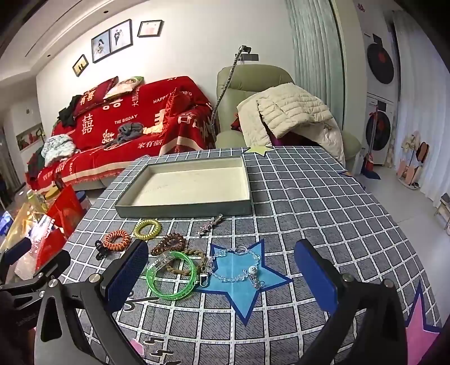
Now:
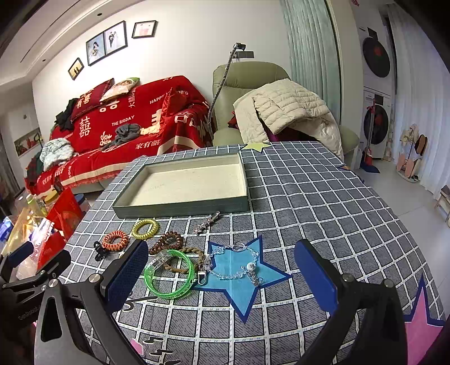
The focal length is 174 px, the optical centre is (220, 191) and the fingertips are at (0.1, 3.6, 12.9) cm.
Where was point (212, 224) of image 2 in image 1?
[214, 227]
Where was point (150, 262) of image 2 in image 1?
[152, 263]
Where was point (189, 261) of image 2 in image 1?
[191, 263]
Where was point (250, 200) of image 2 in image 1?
[252, 203]
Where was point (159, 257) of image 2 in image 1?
[161, 258]
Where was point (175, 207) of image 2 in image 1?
[178, 208]
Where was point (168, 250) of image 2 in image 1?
[170, 251]
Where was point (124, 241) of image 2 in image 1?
[125, 241]
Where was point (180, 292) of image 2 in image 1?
[182, 293]
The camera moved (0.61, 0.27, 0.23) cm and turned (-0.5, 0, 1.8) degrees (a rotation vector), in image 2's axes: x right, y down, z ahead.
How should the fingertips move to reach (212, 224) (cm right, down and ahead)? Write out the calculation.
Same point in image 1: (214, 227)
Lens distortion: small
Corrected for the turn = (214, 227) rotated by (0.5, 0, -1.8) degrees = (215, 226)
Shift in x = 215 − 212 = 3 px, too small to triangulate
Depth ≈ 30.6 cm
Right of the camera = (x − centre x) × depth / focal length = (212 − 220) × 30.6 / 174 = -1.4 cm
Down from the camera = (y − centre y) × depth / focal length = (224 − 191) × 30.6 / 174 = 5.8 cm
Offset = (right, down, depth) − fingertips = (-1.4, 5.8, 30.6) − (0.1, 3.6, 12.9) = (-1.5, 2.2, 17.7) cm
Between the fingers? no
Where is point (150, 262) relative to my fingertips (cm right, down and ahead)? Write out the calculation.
Same point in image 1: (152, 263)
Lens distortion: too large to triangulate
Depth ≈ 22.7 cm
Right of the camera ≈ -10.3 cm
Down from the camera ≈ 10.6 cm
Offset = (right, down, depth) − fingertips = (-10.3, 10.6, 22.7) − (0.1, 3.6, 12.9) = (-10.4, 7.0, 9.8) cm
Between the fingers? no
